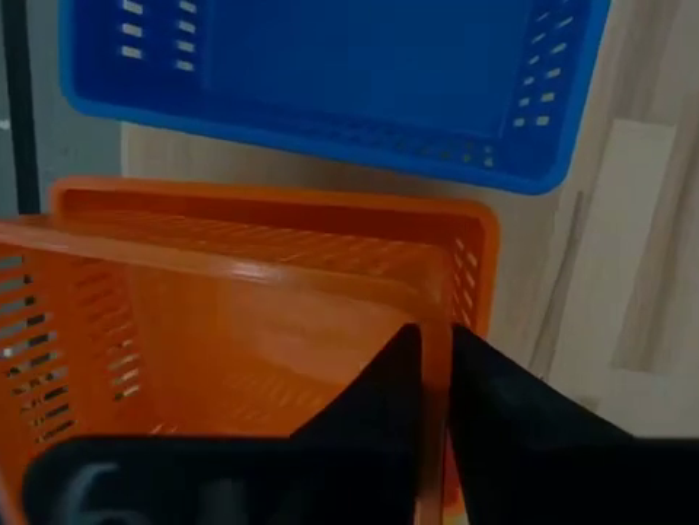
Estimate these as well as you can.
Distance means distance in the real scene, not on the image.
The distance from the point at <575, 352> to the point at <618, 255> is 3 inches.
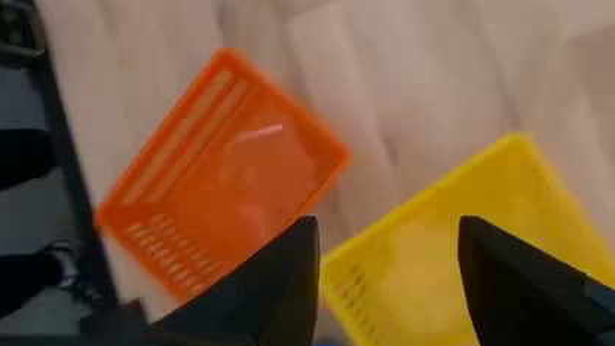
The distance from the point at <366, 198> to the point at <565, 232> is 5 inches.
